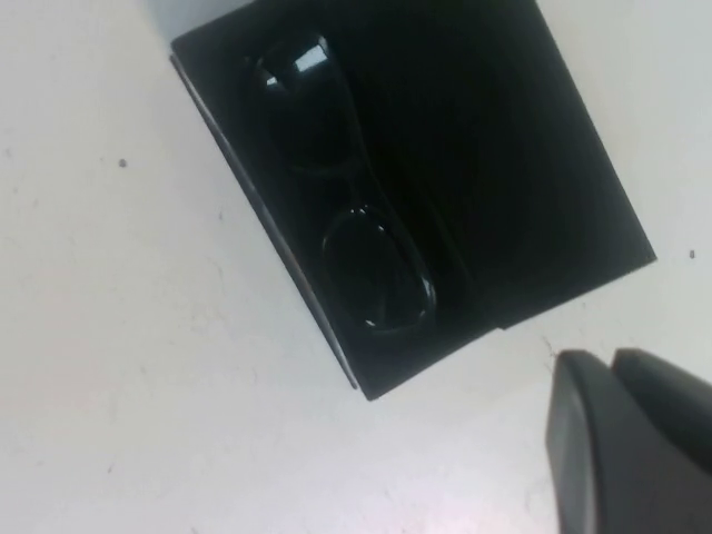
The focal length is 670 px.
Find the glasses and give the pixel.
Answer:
[377,273]

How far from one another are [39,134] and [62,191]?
0.085ft

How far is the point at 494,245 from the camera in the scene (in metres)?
0.276

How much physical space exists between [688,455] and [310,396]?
23.6cm

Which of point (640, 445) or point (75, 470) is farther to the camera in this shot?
point (75, 470)

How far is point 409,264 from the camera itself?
28.1 cm

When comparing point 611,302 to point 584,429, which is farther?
point 611,302

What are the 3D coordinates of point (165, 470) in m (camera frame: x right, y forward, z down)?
(-0.081, 0.301, 0.087)

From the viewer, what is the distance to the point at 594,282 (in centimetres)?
27.3

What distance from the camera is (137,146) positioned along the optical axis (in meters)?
0.294

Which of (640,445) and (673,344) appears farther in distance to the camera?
(673,344)

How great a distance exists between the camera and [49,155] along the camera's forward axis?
0.288m

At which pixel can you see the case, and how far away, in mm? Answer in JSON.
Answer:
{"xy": [501, 167], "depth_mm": 271}

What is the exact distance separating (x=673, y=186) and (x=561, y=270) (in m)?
0.104

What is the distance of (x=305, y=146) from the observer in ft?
0.896

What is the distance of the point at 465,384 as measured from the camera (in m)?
0.322

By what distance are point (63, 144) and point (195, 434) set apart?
13.9 cm

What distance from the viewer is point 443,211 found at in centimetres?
27.6

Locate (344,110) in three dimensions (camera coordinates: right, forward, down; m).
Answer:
(-0.001, 0.274, -0.067)
